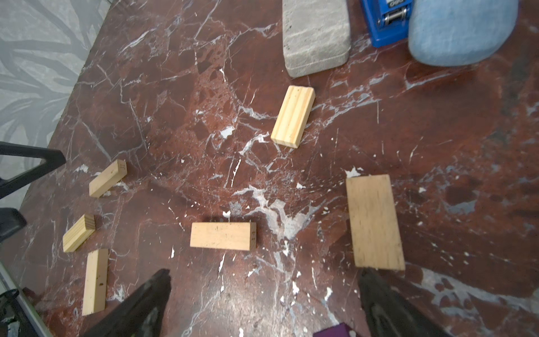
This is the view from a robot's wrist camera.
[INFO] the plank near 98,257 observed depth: 27.5 cm
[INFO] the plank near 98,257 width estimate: 3.0 cm
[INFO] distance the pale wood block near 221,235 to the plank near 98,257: 21.6 cm
